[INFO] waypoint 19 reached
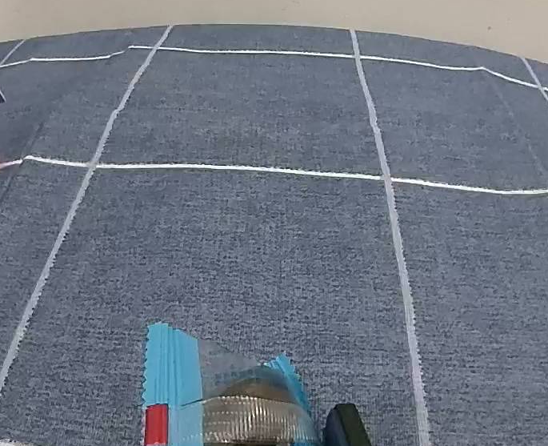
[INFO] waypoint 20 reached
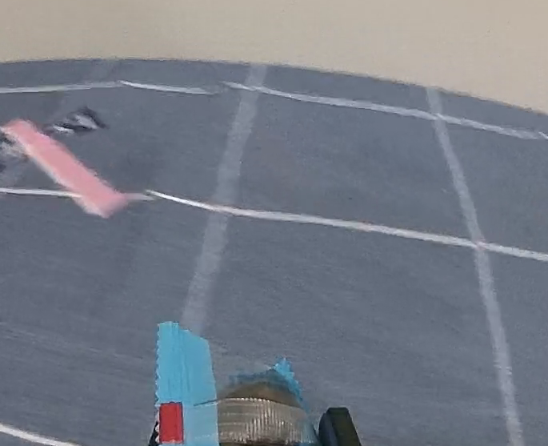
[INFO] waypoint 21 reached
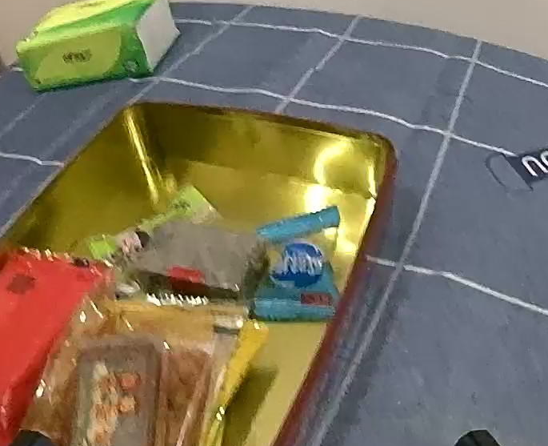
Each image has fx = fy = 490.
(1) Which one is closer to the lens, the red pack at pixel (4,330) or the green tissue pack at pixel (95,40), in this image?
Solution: the red pack
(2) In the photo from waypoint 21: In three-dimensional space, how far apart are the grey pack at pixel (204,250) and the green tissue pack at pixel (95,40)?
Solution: approximately 27.9 cm
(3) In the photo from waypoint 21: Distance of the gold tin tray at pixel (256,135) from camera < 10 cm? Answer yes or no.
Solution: no
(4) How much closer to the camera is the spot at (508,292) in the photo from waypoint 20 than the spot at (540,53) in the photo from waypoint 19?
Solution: 10.3 cm
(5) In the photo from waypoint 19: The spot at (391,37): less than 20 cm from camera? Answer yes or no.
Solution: no
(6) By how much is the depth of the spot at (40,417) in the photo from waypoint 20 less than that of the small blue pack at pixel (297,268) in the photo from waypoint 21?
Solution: 8.0 cm
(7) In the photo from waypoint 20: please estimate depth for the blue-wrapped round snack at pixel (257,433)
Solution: approximately 9.3 cm
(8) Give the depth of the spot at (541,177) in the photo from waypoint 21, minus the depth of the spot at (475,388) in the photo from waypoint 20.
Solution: 12.3 cm
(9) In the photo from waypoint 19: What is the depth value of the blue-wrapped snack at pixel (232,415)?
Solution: approximately 9.3 cm
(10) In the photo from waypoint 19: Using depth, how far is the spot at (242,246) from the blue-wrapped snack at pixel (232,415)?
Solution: approximately 8.5 cm
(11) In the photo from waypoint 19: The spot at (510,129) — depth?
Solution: approximately 24.2 cm
